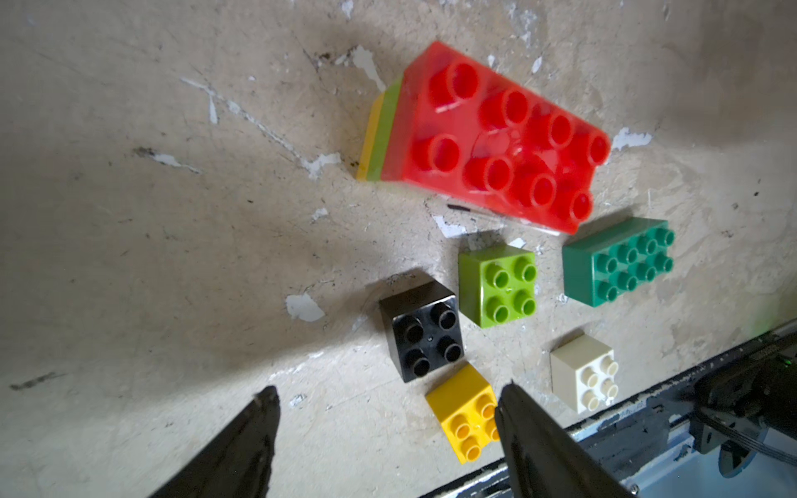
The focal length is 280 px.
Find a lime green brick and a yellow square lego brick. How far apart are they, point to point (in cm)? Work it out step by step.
Lime green brick: at (496, 270), depth ~ 12.7 cm
Yellow square lego brick: at (463, 403), depth ~ 14.2 cm
Offset in the image plane ~ 6.5 cm
Depth offset = 14.2 - 12.7 = 1.5 cm
Straight-line distance = sqrt(offset in the image plane**2 + depth offset**2) = sqrt(6.5**2 + 1.5**2) = 6.7 cm
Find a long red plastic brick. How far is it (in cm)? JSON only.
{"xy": [485, 144], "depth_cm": 7.4}
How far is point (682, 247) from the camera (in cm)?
21.0
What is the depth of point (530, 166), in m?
0.078
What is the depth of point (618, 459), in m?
0.227
